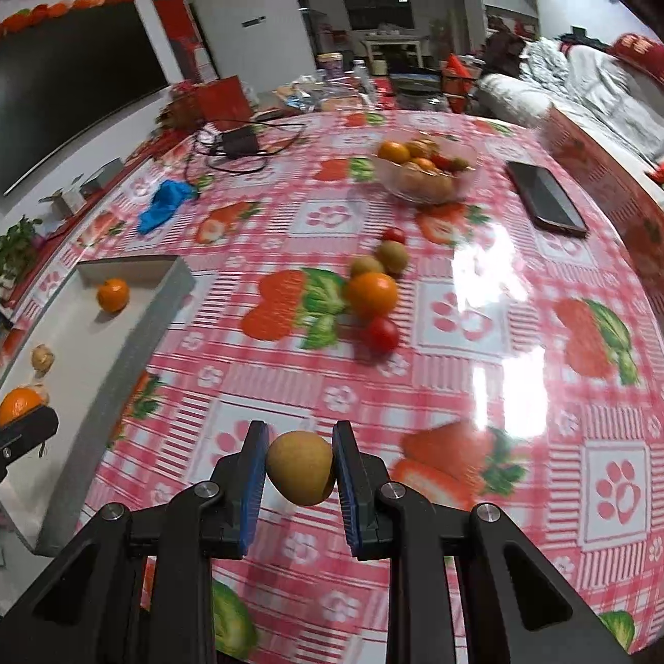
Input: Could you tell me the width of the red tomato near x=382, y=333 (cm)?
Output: About 2.3 cm.
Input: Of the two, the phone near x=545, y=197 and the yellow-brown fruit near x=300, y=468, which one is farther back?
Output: The phone is more distant.
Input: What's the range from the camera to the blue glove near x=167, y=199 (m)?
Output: It's 0.390 m away.
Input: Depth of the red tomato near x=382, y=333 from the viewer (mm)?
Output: It's roughly 189 mm from the lens.
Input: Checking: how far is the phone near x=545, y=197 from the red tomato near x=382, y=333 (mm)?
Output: My estimate is 290 mm.
